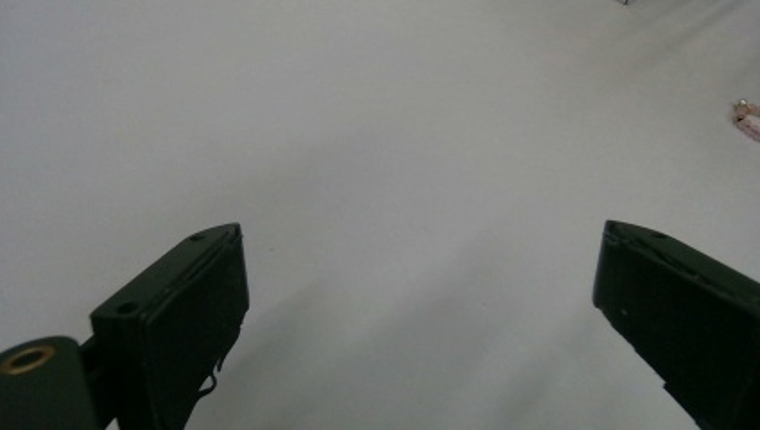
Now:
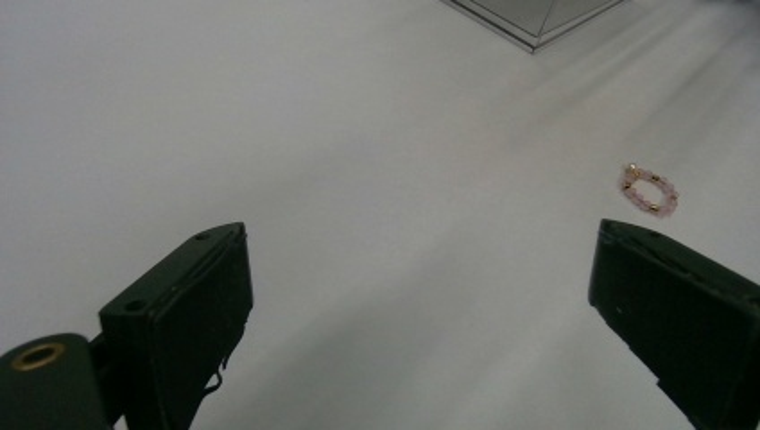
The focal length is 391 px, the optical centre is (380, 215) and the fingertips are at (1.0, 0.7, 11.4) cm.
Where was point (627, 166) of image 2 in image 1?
[737, 102]
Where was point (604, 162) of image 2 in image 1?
[707, 102]
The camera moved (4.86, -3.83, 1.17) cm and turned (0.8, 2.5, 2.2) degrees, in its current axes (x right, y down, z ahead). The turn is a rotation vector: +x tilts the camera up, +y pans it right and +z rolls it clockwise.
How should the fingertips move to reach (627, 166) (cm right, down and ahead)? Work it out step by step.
In image 1: (737, 102)
Lens distortion: small
Without the rotation = (737, 102) rotated by (-0.8, -2.5, -2.2) degrees = (701, 99)
Shift in x = 701 - 627 = 74 px
Pixels from centre = 701 - 380 = 321 px
Depth = (focal length × move right - pixels from centre × move ahead) / shift = (391 × 4.86 - 321 × 1.17) / 74 = (1900.26 - 375.57) / 74 = 1524.69 / 74 = 20.6 cm
Right of the camera ≈ 13.2 cm
Down from the camera ≈ -2.6 cm
From the fingertips = (right, down, depth) - fingertips = (13.2, -2.6, 20.6) - (1.0, 0.7, 11.4) = (12.2, -3.3, 9.2) cm
Between the fingers? no
